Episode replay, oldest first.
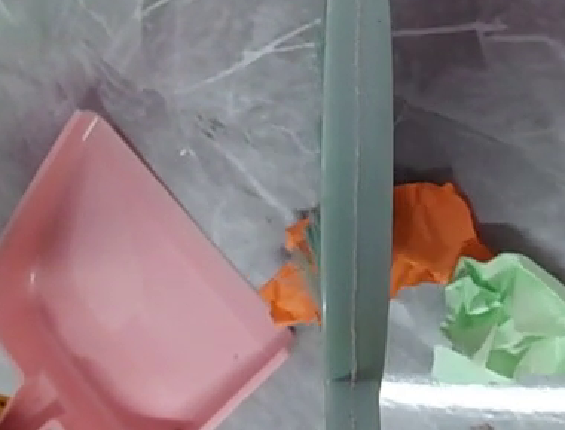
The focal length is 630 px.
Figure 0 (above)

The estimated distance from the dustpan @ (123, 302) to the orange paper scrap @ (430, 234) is 0.165m.
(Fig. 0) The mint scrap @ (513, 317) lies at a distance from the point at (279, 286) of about 0.089m.
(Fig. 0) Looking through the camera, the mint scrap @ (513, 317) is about 0.185m away.
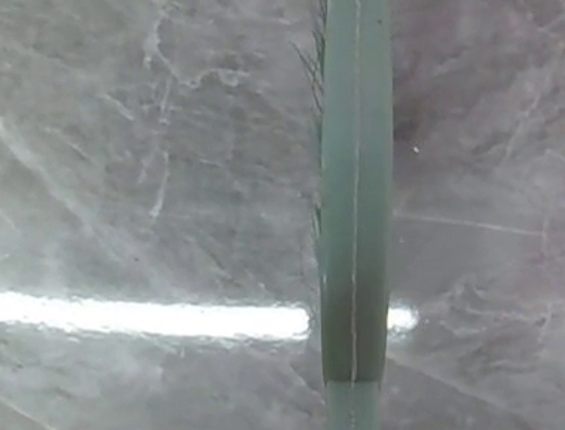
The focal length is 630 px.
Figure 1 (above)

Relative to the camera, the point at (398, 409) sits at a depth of 0.273m.
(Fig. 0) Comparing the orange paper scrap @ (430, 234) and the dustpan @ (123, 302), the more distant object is the dustpan.
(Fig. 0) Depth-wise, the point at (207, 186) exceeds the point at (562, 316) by 0.075m.
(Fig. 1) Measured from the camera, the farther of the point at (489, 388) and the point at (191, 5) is the point at (489, 388).
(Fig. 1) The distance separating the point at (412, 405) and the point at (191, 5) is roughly 0.195m.
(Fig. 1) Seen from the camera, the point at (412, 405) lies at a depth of 0.272m.
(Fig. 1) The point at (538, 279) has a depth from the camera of 0.254m.
